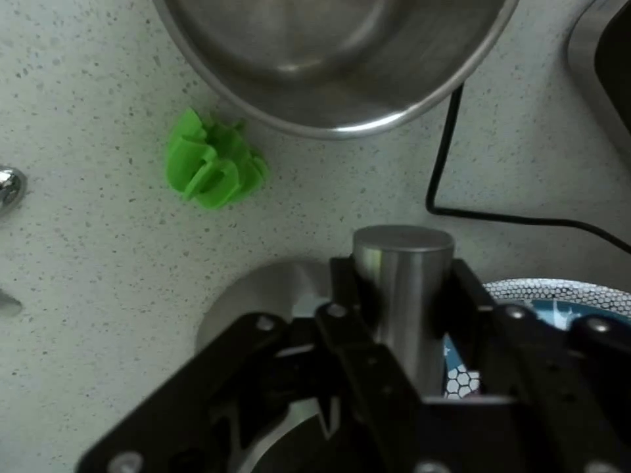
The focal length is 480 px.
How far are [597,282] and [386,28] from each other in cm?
40.7

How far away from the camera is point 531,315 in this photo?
128mm

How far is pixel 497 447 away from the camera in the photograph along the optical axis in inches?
3.33

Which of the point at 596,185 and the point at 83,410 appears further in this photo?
the point at 596,185

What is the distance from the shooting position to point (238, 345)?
0.11m

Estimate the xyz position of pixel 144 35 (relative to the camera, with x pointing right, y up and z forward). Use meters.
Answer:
(-0.097, 0.114, 0.271)

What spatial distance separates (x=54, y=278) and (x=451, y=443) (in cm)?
31.8

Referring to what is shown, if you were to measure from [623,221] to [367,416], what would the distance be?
1.728 ft

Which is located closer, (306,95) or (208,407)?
(208,407)

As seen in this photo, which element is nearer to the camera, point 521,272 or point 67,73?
point 67,73

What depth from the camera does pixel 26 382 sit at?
35.6 centimetres

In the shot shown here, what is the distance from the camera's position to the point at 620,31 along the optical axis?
0.34 meters

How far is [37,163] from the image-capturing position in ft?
0.93

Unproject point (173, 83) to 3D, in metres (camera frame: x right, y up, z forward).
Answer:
(-0.085, 0.092, 0.289)

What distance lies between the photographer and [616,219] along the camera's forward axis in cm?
50.0

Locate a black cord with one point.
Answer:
[541,222]

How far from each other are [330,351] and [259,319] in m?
0.02

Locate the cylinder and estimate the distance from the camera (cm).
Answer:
(407, 295), 14.9 cm

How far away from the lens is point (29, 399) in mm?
365
